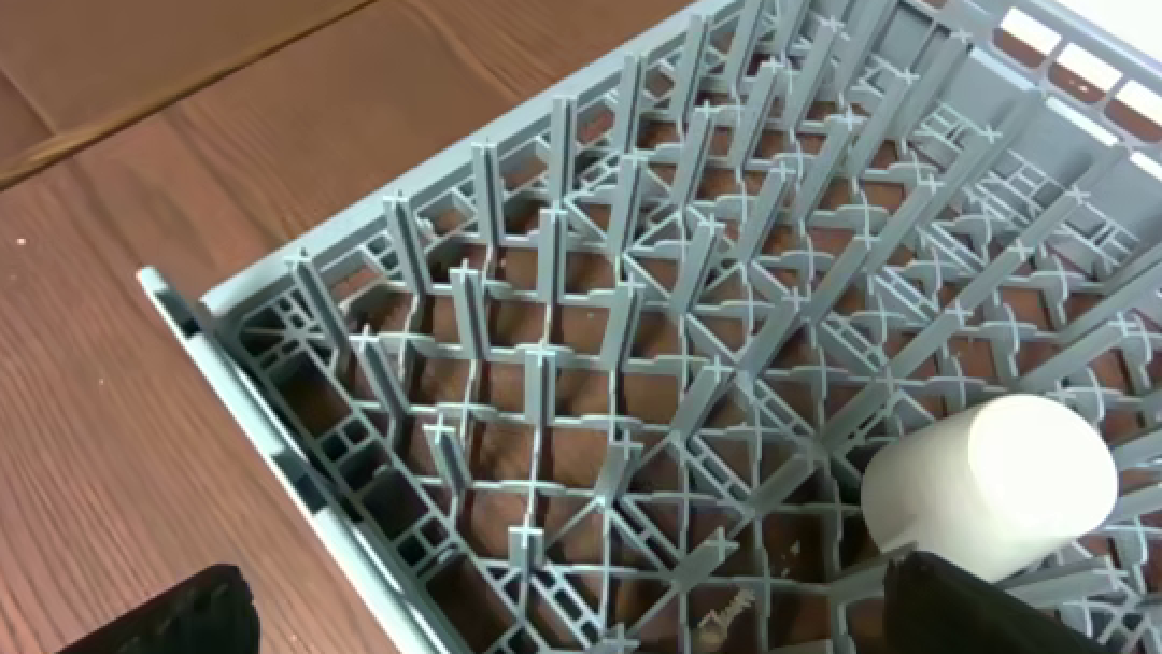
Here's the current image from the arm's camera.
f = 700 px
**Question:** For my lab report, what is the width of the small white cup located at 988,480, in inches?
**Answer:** 2.7 in

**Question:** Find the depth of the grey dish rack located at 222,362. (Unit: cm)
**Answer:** 28.2 cm

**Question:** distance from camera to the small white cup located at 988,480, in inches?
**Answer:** 10.5 in

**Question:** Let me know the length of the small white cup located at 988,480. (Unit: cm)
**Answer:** 10.0 cm

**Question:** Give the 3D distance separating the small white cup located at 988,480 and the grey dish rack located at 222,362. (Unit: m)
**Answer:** 0.305 m

